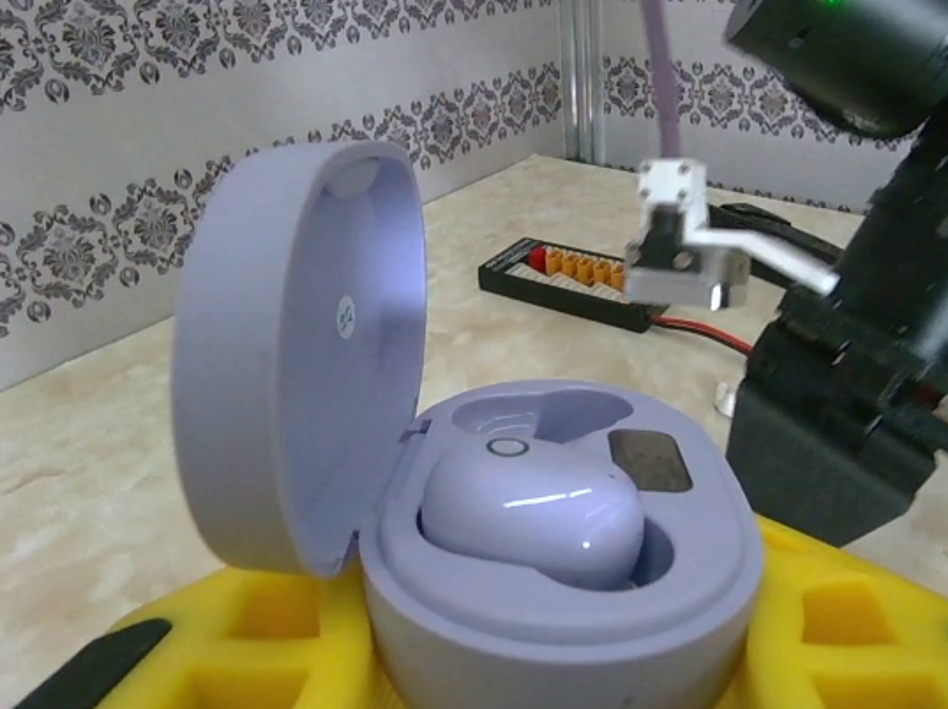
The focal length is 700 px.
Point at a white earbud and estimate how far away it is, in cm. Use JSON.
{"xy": [542, 505], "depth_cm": 6.3}
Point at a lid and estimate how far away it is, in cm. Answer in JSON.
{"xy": [272, 399], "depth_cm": 4.8}
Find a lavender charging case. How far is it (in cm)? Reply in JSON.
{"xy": [308, 452], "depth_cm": 6.7}
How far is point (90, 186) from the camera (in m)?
0.47
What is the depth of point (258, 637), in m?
0.07
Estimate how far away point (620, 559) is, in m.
0.06
